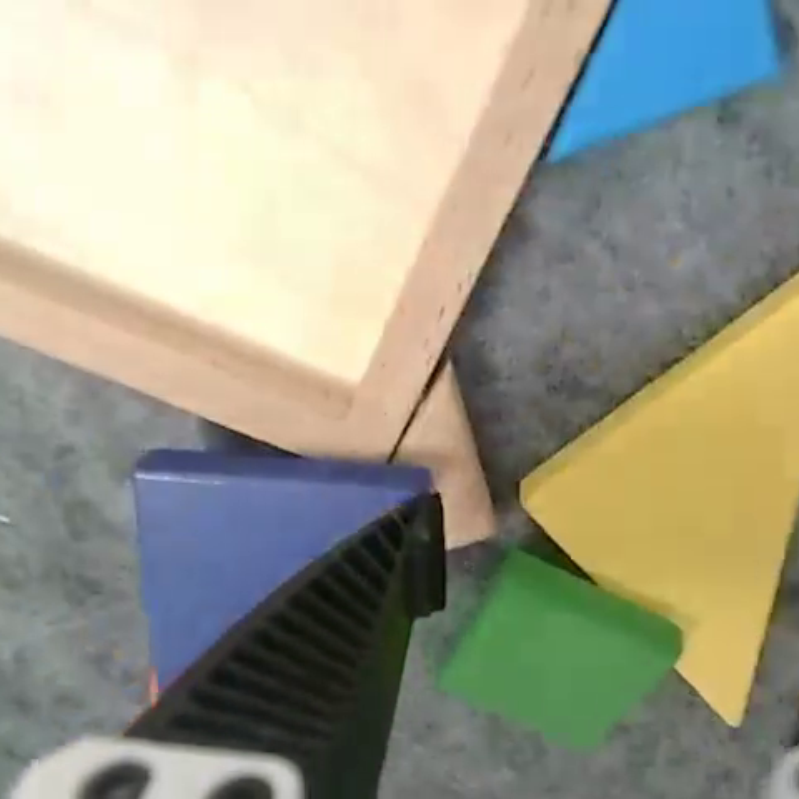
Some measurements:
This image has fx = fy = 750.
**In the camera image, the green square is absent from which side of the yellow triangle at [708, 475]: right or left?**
right

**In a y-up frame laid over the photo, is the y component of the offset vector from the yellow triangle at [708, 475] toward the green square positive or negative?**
negative

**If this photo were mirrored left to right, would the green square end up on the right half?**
no

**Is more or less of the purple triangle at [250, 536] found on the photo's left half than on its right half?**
more

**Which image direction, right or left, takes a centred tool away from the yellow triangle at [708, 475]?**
left

